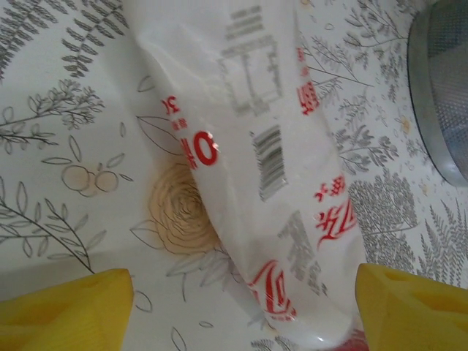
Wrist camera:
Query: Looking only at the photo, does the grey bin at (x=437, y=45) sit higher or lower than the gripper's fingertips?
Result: higher
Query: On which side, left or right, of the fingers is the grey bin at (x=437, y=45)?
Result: right
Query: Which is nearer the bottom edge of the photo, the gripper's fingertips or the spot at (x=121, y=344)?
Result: the spot at (x=121, y=344)
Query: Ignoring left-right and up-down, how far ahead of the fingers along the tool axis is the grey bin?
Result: roughly 21.9 cm
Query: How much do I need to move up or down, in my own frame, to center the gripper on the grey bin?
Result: up: 6.6 cm
